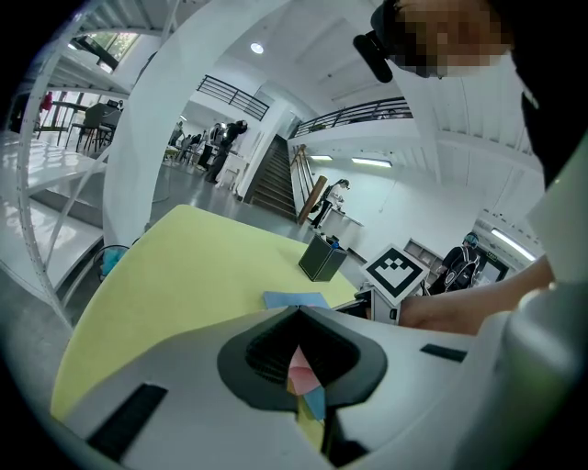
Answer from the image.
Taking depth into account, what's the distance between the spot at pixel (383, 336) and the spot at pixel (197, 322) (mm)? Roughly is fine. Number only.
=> 204
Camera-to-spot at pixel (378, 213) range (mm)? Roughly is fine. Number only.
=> 3093
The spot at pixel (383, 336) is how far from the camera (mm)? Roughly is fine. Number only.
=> 56
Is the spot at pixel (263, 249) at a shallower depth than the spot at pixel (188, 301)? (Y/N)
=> N
